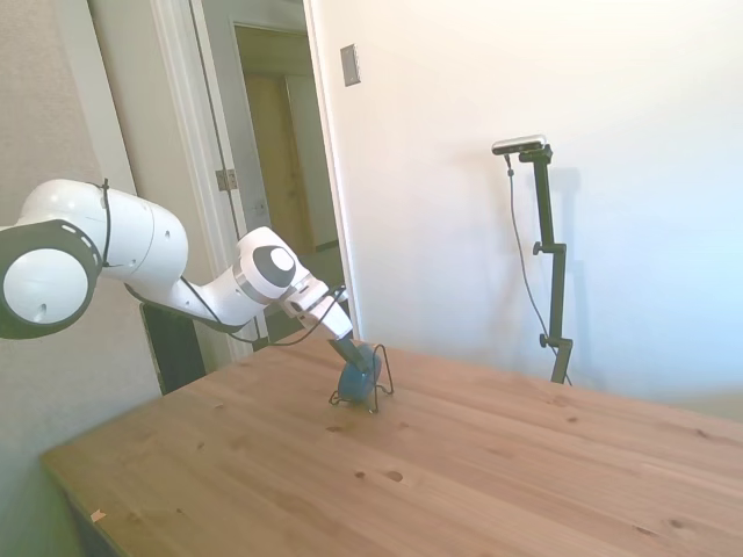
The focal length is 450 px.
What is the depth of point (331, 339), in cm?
93.0
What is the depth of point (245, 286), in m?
0.768
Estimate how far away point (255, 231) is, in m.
0.853
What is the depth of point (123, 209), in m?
0.539
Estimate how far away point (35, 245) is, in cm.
41.1
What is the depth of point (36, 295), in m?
0.405
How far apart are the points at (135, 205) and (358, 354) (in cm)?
49.1
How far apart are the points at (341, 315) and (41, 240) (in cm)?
48.8
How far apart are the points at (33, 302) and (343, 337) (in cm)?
54.3
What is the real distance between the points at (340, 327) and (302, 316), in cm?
11.2
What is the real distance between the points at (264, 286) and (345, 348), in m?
0.215
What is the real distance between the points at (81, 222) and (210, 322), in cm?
32.3
